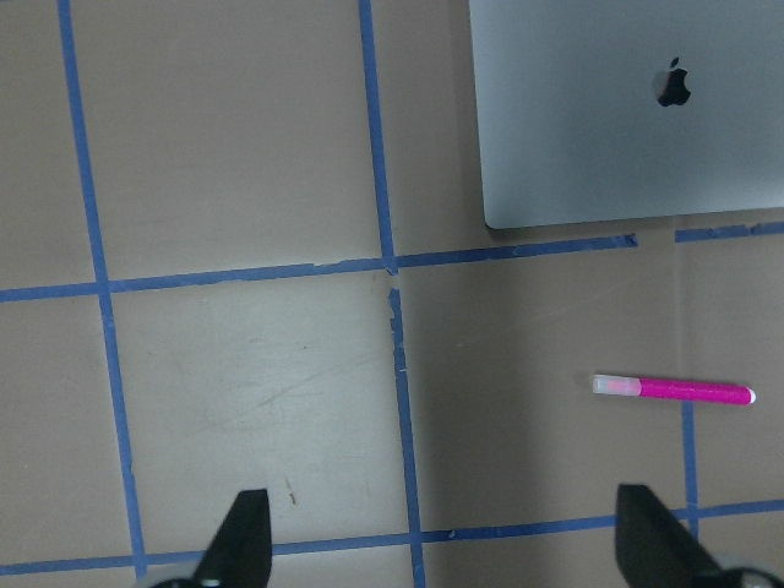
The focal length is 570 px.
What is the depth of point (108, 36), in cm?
46.0
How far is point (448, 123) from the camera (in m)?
0.47
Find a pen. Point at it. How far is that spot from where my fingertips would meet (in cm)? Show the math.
Where the fingertips would meet: at (439, 500), depth: about 16.0 cm
Pen: at (674, 388), depth: about 47.7 cm
Ahead = object depth - fingertip depth = 47.7 - 16.0 = 31.7 cm
Right of the fingertips: about 22.2 cm
Down from the fingertips: about 2.0 cm
Total distance = sqrt(ahead^2 + right^2 + down^2) = sqrt(31.7^2 + 22.2^2 + 2.0^2) = 38.8 cm
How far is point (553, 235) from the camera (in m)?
0.47
